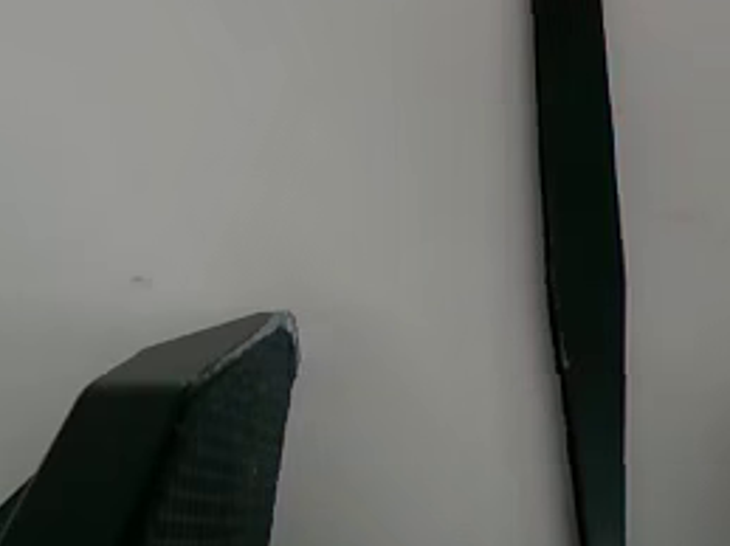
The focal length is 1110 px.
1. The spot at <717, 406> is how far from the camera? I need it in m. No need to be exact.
I'd estimate 0.10 m.
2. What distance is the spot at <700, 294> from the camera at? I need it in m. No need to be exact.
0.11 m, roughly.
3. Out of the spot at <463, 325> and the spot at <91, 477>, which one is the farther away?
The spot at <463, 325> is more distant.
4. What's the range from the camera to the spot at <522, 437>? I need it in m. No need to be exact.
Roughly 0.10 m.
